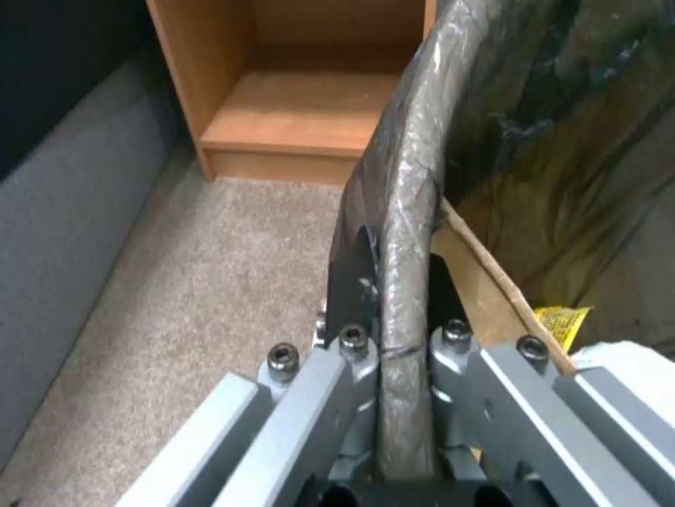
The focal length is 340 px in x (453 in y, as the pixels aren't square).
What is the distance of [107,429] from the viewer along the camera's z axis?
392 millimetres

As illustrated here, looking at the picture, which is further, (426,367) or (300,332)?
(300,332)

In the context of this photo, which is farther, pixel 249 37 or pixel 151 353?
pixel 249 37

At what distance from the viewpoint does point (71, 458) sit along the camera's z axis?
0.377 metres

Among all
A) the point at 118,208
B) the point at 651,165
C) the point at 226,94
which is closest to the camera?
the point at 651,165

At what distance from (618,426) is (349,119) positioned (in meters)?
0.541

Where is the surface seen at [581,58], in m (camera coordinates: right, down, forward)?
(0.119, -0.072, 0.161)

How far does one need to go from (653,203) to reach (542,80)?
102mm

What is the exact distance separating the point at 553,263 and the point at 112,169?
566mm

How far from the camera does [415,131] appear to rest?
0.330 ft

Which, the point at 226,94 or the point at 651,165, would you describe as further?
the point at 226,94

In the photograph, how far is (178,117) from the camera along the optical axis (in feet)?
2.222

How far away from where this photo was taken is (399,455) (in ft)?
0.280

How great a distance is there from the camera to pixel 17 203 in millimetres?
359

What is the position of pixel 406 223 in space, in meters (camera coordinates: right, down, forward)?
(0.020, -0.007, 0.096)

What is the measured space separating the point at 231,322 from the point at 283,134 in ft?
0.816

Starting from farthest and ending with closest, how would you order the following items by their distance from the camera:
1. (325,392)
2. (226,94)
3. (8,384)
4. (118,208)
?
(226,94) → (118,208) → (8,384) → (325,392)

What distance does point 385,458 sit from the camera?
0.087 metres

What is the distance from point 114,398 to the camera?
16.16 inches

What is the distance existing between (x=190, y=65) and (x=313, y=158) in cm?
22.2

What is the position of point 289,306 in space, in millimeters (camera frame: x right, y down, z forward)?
(-63, 51, 461)

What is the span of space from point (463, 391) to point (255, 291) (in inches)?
16.50

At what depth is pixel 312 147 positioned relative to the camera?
0.539m
